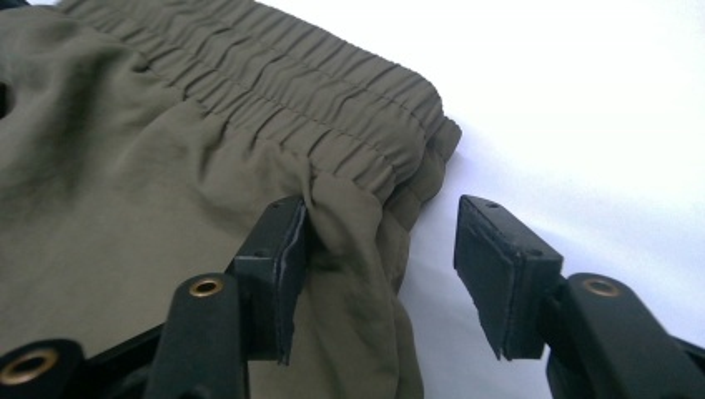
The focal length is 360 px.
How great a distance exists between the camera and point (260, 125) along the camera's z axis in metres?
0.15

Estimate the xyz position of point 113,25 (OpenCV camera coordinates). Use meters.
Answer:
(-0.119, -0.087, 0.180)

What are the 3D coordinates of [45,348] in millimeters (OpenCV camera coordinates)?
(-49, 24, 58)

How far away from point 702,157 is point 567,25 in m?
0.09

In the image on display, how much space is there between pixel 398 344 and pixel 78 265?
0.14m

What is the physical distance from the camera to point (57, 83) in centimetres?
17.1

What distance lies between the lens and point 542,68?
189 millimetres

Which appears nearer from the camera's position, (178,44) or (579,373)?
(579,373)

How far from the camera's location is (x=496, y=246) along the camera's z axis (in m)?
0.08

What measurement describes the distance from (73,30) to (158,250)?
0.418 feet

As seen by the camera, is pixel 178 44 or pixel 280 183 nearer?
pixel 280 183

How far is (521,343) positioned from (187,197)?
0.14 metres

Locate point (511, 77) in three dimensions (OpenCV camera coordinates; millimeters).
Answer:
(84, -64, 190)

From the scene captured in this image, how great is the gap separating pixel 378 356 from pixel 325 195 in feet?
0.17

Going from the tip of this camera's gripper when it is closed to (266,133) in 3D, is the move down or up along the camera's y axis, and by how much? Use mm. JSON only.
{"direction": "up", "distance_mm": 33}

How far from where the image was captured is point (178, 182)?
0.16 meters

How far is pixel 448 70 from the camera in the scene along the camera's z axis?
0.644 ft

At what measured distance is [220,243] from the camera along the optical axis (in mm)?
142

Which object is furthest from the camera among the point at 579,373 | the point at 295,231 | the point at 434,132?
the point at 434,132

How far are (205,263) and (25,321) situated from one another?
84 mm

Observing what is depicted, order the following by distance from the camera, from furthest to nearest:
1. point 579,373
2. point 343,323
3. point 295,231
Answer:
1. point 343,323
2. point 295,231
3. point 579,373

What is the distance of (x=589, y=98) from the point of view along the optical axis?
178 millimetres

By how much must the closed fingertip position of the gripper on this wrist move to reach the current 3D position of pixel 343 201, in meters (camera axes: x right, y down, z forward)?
(-0.012, -0.006, 0.001)

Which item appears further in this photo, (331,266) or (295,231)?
(331,266)

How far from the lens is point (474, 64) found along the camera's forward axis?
0.644ft

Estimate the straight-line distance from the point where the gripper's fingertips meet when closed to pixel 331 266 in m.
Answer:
0.02

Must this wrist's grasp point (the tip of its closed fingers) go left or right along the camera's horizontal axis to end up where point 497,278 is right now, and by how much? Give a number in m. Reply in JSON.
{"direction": "right", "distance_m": 0.023}
